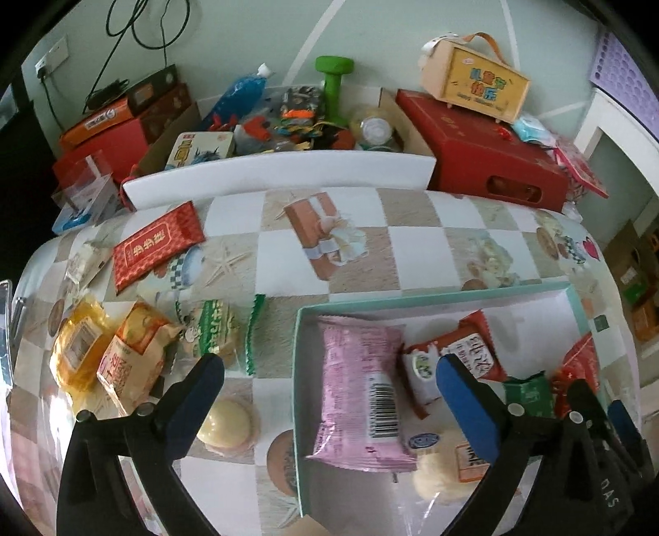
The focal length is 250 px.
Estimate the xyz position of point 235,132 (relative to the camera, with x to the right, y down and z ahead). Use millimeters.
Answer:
(-159, -257, 356)

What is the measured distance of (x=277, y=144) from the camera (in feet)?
1.078

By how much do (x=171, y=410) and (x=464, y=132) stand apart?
0.452 m

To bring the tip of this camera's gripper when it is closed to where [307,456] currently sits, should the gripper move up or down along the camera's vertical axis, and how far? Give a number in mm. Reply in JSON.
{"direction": "down", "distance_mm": 64}

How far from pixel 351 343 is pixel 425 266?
0.368ft

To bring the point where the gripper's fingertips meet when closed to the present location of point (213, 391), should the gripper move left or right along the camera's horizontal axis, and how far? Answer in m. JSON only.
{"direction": "left", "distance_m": 0.046}

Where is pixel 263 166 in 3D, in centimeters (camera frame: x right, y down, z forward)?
(-7.2, -12.9, 25.1)

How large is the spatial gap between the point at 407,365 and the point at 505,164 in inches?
14.27

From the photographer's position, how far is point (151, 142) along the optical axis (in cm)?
29.6

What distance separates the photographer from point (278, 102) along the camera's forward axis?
389 mm

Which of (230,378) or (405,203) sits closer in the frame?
(230,378)

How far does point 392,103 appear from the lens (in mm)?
365

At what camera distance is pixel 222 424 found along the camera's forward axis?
13.0 cm

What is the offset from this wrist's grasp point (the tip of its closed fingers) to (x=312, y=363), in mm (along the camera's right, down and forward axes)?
(-10, 16, 27)

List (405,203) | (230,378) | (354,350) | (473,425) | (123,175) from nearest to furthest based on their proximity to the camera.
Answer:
1. (473,425)
2. (354,350)
3. (230,378)
4. (405,203)
5. (123,175)

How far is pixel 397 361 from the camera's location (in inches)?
6.14

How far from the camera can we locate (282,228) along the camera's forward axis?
23.0 cm

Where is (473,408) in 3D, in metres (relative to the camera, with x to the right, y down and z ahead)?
(0.051, 0.044, 0.070)

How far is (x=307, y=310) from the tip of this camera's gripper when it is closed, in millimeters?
42

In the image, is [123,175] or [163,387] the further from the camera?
[123,175]

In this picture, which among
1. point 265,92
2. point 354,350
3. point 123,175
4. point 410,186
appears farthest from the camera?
point 265,92

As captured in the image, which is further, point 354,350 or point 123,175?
point 123,175

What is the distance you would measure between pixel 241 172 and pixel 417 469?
308 millimetres

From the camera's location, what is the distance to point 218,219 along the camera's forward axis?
235 mm

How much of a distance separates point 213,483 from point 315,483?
7.5 cm

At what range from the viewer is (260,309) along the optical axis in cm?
18.8

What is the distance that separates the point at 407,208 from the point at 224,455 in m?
0.277
